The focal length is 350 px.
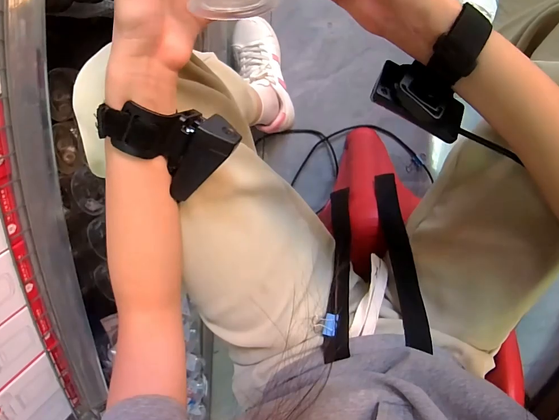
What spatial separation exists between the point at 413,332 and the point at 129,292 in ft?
0.979

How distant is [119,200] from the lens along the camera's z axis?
0.241 meters

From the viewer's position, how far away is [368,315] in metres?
0.370

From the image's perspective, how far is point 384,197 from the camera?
1.549ft

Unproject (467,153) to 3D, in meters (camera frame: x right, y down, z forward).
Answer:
(0.195, -0.056, 0.313)

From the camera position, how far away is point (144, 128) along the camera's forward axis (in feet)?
0.693

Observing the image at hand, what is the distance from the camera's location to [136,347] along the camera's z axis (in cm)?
25.7

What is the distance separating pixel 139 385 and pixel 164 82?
228 mm

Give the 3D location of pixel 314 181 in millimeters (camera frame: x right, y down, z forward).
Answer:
(83, -65, 806)

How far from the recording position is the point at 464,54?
17.8cm

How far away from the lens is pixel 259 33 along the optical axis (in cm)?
65.6

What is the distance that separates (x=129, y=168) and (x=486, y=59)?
251mm

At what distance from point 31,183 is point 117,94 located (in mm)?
189

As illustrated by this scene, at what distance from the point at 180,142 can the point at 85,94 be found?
4.52 inches

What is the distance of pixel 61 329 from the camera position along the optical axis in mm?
387

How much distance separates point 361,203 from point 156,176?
32.9 centimetres

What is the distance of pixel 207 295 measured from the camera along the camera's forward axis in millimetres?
354

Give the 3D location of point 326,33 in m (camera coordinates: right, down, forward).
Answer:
(0.119, -0.377, 0.682)
